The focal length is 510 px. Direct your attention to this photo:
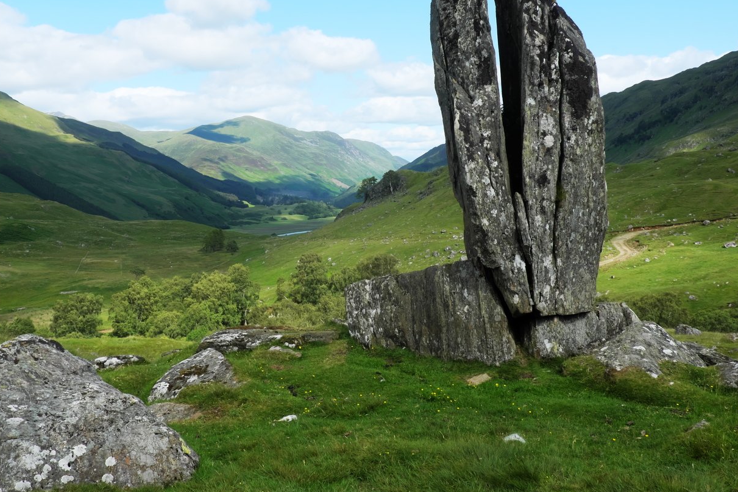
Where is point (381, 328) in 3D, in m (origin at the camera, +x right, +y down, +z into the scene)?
(0.79, 5.47, 34.02)

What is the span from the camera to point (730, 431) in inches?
605

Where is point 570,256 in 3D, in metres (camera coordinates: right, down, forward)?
(11.29, 0.57, 29.71)

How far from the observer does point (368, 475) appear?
1297 centimetres

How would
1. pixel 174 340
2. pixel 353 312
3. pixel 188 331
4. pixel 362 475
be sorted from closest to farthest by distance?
1. pixel 362 475
2. pixel 353 312
3. pixel 174 340
4. pixel 188 331

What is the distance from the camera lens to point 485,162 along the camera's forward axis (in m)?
29.0

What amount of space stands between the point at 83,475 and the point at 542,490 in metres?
11.8

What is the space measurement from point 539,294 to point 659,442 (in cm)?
1356

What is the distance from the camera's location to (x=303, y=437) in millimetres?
17762

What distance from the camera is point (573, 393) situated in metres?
24.6

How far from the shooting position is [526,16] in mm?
28859

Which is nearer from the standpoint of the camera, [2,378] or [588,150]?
[2,378]

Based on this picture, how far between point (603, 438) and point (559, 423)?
2.51 meters

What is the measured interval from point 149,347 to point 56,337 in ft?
97.7

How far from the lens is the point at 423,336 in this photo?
105 feet

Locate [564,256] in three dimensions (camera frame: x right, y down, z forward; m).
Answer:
(10.93, 0.57, 29.54)

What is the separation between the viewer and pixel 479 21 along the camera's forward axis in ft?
97.8

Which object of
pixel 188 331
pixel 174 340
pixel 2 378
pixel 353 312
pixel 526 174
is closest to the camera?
pixel 2 378

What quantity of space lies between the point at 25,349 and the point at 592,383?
24396mm

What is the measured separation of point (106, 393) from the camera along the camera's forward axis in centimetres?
1651

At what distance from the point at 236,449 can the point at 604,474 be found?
1100cm

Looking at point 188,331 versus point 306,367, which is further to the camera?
point 188,331

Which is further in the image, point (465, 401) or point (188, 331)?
point (188, 331)
